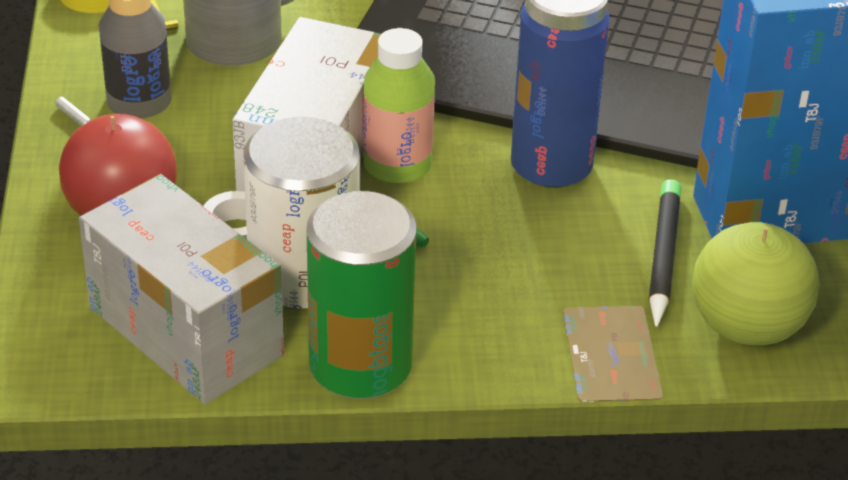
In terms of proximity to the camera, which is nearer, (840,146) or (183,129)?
(840,146)

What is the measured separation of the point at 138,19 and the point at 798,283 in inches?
19.91

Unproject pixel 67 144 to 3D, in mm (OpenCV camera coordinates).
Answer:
(-242, -65, 1280)

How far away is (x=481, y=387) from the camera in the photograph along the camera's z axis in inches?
47.28

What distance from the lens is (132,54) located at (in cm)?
136.3

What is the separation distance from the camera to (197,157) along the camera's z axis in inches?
53.90

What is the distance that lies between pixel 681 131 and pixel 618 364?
241mm

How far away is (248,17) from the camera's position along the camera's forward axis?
143.0 centimetres

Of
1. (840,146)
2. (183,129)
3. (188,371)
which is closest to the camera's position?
(188,371)

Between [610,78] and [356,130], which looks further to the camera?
[610,78]

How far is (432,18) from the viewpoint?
1487mm

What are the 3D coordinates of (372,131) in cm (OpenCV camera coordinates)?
(-3.6, -7.7, 133.2)

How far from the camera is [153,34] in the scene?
1362mm

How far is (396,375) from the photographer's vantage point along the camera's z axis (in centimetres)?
118.4

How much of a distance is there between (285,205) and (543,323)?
0.19 metres

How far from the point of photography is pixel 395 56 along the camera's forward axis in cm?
129.2

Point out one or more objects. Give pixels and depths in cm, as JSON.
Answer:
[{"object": "marker", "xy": [664, 248], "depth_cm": 128.5}]

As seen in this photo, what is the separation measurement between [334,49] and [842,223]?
1.244 feet
